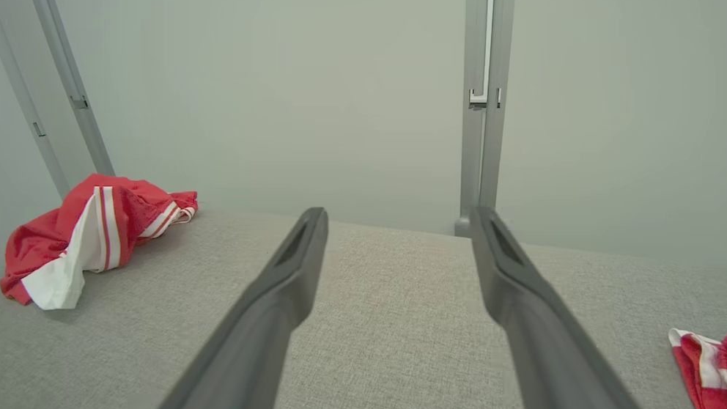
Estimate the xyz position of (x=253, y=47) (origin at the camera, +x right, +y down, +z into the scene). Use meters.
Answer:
(-0.201, -0.288, 0.653)

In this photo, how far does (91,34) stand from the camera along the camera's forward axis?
74.7 cm

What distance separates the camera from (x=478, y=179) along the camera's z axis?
0.642 meters

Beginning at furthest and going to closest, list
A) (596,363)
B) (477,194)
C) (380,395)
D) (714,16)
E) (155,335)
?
(477,194) → (714,16) → (155,335) → (380,395) → (596,363)

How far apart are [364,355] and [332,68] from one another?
0.503 m

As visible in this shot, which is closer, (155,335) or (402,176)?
(155,335)

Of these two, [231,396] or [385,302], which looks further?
[385,302]

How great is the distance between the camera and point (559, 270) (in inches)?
13.80

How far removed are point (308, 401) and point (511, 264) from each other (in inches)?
8.30

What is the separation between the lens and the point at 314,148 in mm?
712

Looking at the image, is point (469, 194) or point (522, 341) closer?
point (522, 341)

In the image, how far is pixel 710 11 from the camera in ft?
1.380

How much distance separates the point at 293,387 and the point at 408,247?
7.67 inches

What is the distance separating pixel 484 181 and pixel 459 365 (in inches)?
17.34

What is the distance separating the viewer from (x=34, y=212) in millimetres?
771

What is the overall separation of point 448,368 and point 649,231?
21.41 inches

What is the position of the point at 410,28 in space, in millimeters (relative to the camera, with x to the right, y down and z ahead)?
(75, -283, 559)

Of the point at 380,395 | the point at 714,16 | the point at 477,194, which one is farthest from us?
the point at 477,194

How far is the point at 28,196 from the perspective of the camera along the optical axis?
2.502ft

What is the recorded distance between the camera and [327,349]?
11.05 inches

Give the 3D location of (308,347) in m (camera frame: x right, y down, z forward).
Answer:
(-0.042, 0.109, 0.283)

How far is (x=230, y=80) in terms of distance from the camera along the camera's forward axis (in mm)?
698

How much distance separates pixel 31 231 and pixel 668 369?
635 mm
